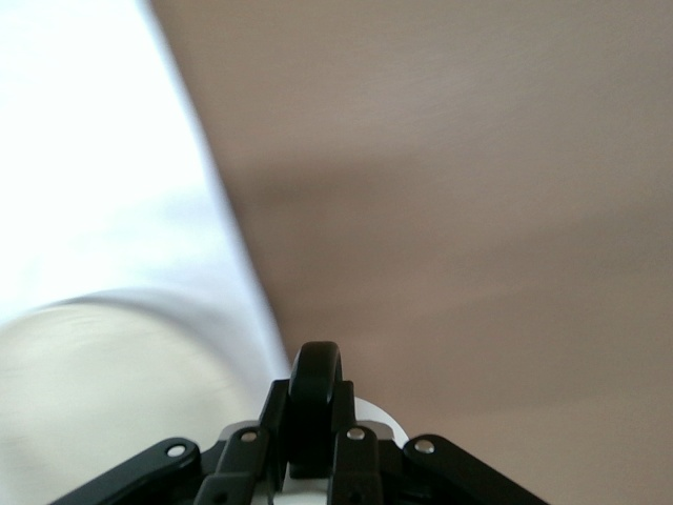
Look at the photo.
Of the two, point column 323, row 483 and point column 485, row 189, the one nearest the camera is point column 323, row 483.
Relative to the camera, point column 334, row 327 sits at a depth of eleven inches.
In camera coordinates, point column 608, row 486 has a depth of twelve inches.
